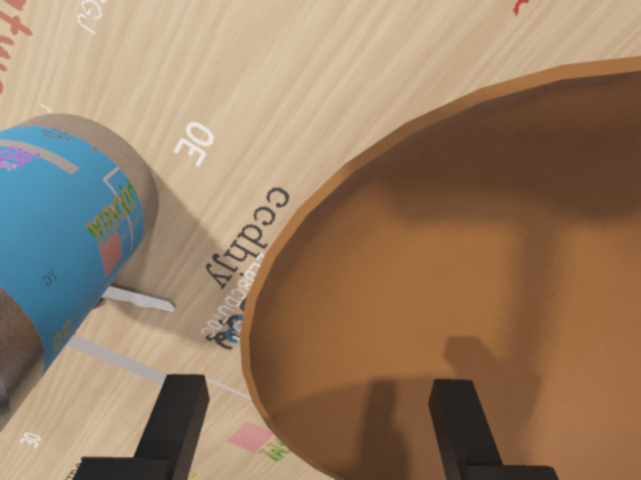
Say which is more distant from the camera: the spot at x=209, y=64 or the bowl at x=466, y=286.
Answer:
The bowl at x=466, y=286 is further.
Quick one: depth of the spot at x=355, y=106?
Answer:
It's 5.3in away.
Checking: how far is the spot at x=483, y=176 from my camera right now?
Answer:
That's 5.6in.
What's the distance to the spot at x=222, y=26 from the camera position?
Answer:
Its depth is about 4.8in.
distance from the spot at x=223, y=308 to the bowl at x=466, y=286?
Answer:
They're about 4.3in apart.
